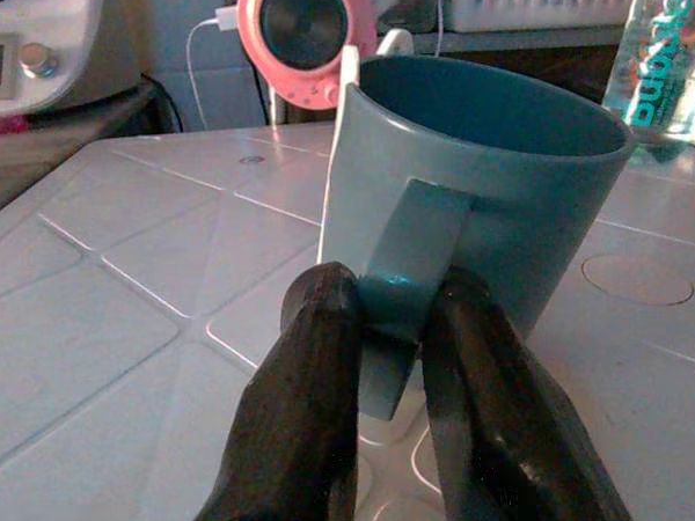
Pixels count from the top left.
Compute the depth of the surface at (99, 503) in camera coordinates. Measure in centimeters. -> 13.1 centimeters
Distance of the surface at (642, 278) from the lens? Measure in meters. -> 0.216 meters
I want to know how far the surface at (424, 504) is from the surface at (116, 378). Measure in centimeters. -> 12.1 centimeters
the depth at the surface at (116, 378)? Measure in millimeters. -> 177 millimeters
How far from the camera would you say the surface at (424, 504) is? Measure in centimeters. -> 12.7 centimeters
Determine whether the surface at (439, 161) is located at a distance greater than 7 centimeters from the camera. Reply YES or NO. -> YES
